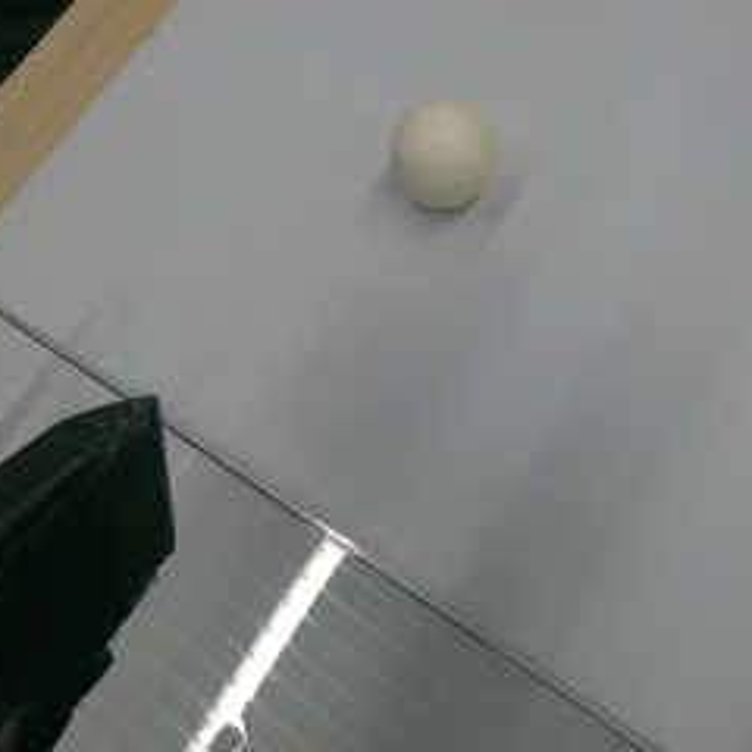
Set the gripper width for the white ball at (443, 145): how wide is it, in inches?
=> 1.5 in wide.
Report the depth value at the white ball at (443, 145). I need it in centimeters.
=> Estimated at 24.7 cm.
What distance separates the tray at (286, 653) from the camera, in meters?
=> Close to 0.230 m.
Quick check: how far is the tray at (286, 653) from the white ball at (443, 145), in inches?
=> Looks like 7.3 in.
